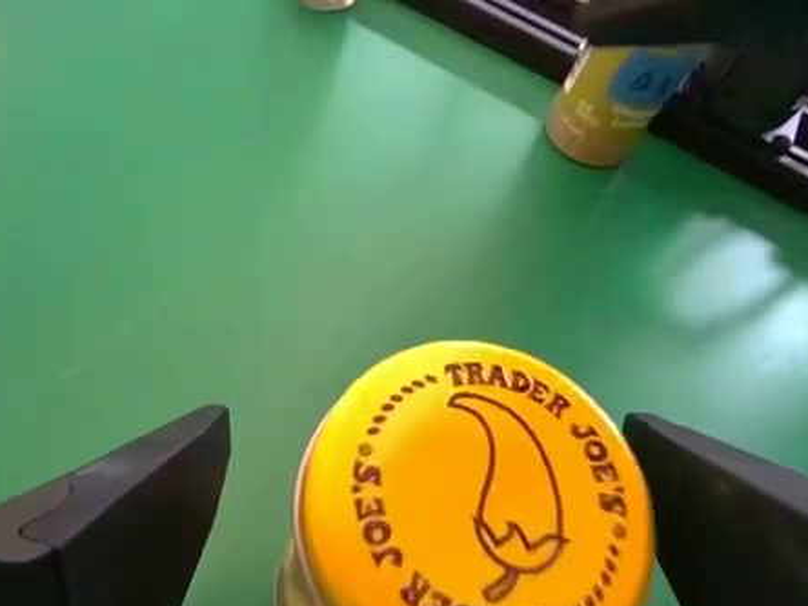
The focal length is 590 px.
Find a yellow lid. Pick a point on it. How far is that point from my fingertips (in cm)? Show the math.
Where the fingertips would meet: at (416, 437), depth ≈ 11.0 cm
Yellow lid: at (475, 492), depth ≈ 7.5 cm
Ahead = object depth - fingertip depth = 7.5 - 11.0 = -3.5 cm
Right of the fingertips ≈ 0.4 cm
Down from the fingertips ≈ 0.1 cm
Straight-line distance = sqrt(ahead^2 + right^2 + down^2) = sqrt((-3.5)^2 + 0.4^2 + 0.1^2) = 3.5 cm
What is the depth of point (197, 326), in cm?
20.1
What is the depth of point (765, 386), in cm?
23.2
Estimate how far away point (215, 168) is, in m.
0.238
